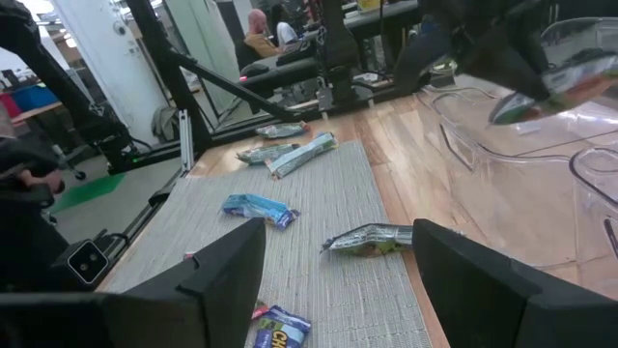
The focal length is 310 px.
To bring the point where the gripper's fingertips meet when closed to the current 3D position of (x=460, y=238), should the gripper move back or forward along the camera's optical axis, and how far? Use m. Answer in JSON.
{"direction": "back", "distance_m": 0.022}

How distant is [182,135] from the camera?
2.358ft

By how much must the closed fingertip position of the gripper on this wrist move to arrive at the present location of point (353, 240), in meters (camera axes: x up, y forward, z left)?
(-0.044, 0.197, -0.032)

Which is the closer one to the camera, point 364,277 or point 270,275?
point 364,277

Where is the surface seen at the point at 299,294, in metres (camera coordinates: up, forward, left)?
(-0.111, 0.293, 0.010)

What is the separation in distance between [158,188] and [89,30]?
3.563 m

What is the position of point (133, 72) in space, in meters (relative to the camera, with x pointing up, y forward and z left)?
(1.173, 3.530, 2.000)

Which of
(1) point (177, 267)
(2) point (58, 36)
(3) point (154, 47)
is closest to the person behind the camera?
(1) point (177, 267)

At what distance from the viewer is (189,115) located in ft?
2.405

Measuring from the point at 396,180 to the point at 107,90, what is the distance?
3.867m

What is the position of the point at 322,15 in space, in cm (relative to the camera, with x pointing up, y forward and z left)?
(31.4, 61.6, -2.3)

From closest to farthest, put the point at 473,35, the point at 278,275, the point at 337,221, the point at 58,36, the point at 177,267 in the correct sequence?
1. the point at 177,267
2. the point at 473,35
3. the point at 278,275
4. the point at 337,221
5. the point at 58,36

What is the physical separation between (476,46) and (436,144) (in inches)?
8.11

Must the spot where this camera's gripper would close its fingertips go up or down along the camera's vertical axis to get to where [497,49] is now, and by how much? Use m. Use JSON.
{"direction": "up", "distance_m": 0.129}

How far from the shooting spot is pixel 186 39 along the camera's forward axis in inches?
149.28

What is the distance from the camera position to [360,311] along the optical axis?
25.9cm

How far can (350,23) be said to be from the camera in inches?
41.52

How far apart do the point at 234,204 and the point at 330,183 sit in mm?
142

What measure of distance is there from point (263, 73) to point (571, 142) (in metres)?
0.898

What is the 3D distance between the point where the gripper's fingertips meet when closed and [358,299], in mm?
186

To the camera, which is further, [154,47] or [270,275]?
[154,47]

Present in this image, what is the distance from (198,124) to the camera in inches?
29.32

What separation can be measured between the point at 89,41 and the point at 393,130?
384.1cm

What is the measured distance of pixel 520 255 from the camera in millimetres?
263

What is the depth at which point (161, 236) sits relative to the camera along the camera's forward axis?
1.517 ft

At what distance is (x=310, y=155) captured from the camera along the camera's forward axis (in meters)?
0.539
